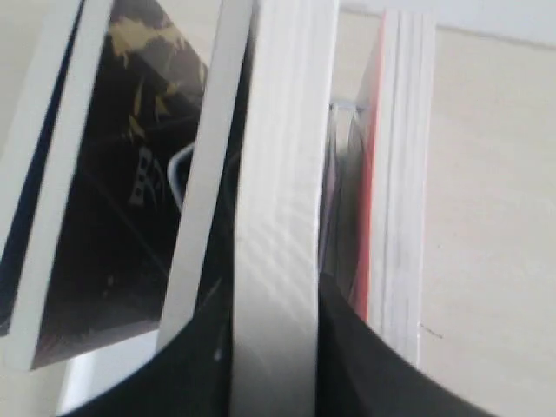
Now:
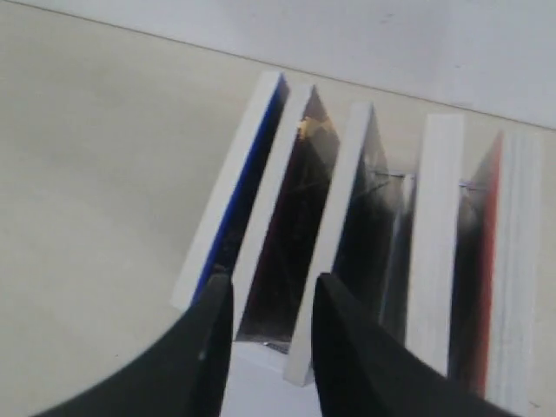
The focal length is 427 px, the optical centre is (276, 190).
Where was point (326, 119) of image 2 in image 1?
[167, 25]
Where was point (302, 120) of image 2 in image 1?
[113, 21]
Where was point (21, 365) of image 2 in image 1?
out of view
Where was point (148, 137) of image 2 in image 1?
out of view
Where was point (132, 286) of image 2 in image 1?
out of view
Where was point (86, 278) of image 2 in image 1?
out of view
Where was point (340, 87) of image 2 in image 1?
out of view
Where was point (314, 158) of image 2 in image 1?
[153, 82]
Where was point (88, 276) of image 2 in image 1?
out of view
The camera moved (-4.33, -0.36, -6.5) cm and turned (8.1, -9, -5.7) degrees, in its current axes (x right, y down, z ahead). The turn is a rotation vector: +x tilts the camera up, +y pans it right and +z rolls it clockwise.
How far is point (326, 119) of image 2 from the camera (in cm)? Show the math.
Match in image 1: (167, 25)
Lens distortion: small
Without the rotation = (167, 25) rotated by (-8.1, 9, 5.7) degrees = (252, 88)
Disparity in x = 252 − 326 = -74 px
Pixels from centre = 252 − 276 = -24 px
Depth = (focal length × move right − pixels from centre × move ahead) / disparity = (427 × (-4.33) − (-24) × (-6.5)) / (-74) = (-1848.91 − 156) / (-74) = -2004.91 / (-74) = 27.1 cm
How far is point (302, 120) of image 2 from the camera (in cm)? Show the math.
Match in image 1: (113, 21)
Lens distortion: small
Without the rotation = (113, 21) rotated by (-8.1, 9, 5.7) degrees = (204, 82)
Disparity in x = 204 − 302 = -98 px
Pixels from centre = 204 − 276 = -72 px
Depth = (focal length × move right − pixels from centre × move ahead) / disparity = (427 × (-4.33) − (-72) × (-6.5)) / (-98) = (-1848.91 − 468) / (-98) = -2316.91 / (-98) = 23.6 cm
